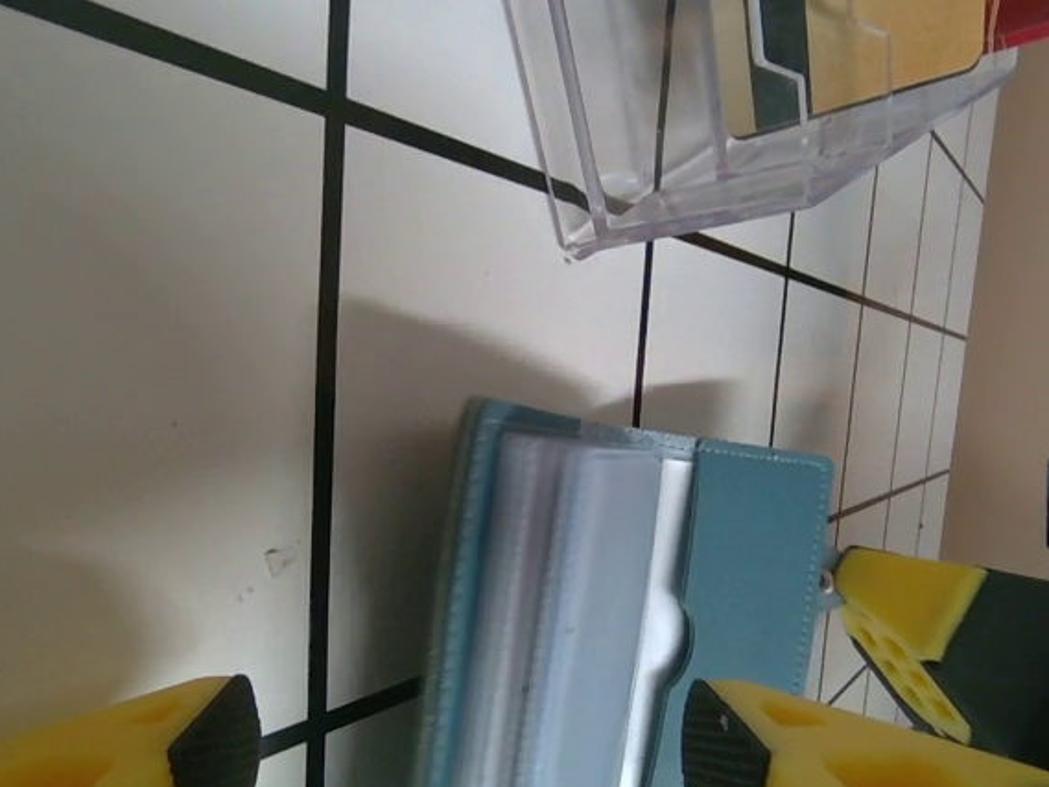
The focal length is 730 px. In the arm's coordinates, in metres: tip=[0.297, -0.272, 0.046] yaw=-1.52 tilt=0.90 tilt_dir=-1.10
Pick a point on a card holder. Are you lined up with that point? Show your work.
Card holder: at (624, 563)
Spot straight below the gripper: (297, 638)
Error right in the image ≈ 0.051 m
Error up in the image ≈ 0.006 m
Image right, in the arm's axes = (cos(yaw), sin(yaw)) = (cos(-1.52), sin(-1.52)) = (0.051, -0.999)
Image up, in the arm's axes = (-sin(yaw), cos(yaw)) = (0.999, 0.051)
Move = error right * image right + error up * image up = 0.051 * (0.051, -0.999) + 0.006 * (0.999, 0.051) = (0.009, -0.051) m
Target = tip + move = (0.297, -0.272) + (0.009, -0.051) = (0.306, -0.323) m
Length of the move = sqrt(0.009^2 + (-0.051)^2) = 0.052 m
Lined up (within 0.02 m)? 0.052 >= 0.02, so no
